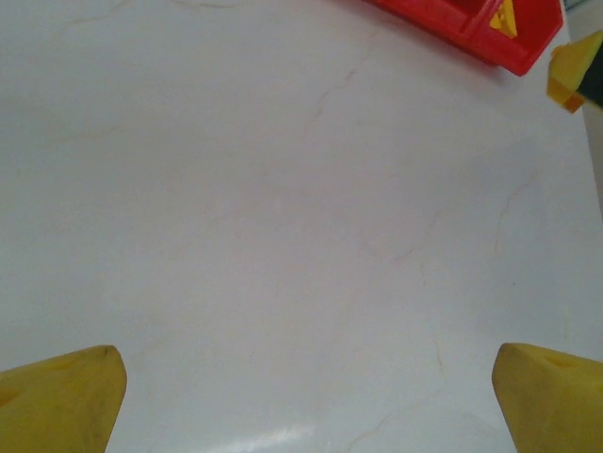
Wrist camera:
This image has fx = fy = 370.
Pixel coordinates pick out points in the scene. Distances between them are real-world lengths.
The vector from the spot at pixel (261,253) to the spot at pixel (282,346) has a length of 0.070 meters.
Depth comparison of the spot at pixel (415,147) and the spot at pixel (282,346): the farther is the spot at pixel (415,147).
In the real scene, the spot at pixel (262,276) and the spot at pixel (526,233) are separated by 0.374 meters, point to point.
The range from the camera to the spot at pixel (444,187) is 0.397 meters.
Out of the spot at pixel (262,276) and the spot at pixel (582,26), the one further from the camera is the spot at pixel (582,26).
Comparing the spot at pixel (526,233) with the spot at pixel (261,253), the nearer to the camera is the spot at pixel (261,253).
